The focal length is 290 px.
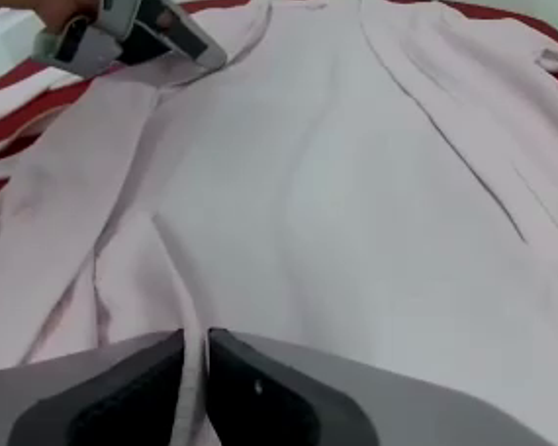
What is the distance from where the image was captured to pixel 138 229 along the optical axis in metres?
0.159

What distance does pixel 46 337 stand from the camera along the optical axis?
0.116 m

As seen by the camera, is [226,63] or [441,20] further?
[441,20]

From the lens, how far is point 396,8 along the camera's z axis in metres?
0.424

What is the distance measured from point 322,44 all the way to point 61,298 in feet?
1.165

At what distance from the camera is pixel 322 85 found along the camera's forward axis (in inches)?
10.30

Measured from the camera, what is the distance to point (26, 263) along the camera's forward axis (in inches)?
5.19

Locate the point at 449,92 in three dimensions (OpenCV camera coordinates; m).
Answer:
(0.161, -0.113, 0.251)

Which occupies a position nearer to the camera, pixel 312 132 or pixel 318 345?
pixel 318 345

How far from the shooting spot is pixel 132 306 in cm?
13.2

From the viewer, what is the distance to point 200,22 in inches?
15.74

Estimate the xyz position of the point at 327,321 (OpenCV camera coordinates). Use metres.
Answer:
(0.023, 0.046, 0.139)

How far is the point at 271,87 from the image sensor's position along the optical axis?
262 mm

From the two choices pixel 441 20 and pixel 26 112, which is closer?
pixel 26 112

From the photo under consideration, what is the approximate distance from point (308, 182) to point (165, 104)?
0.151 metres

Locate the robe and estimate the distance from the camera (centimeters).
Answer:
[404, 180], 19.6 centimeters

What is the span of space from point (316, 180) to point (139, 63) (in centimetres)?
21.4

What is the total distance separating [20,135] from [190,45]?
212 millimetres
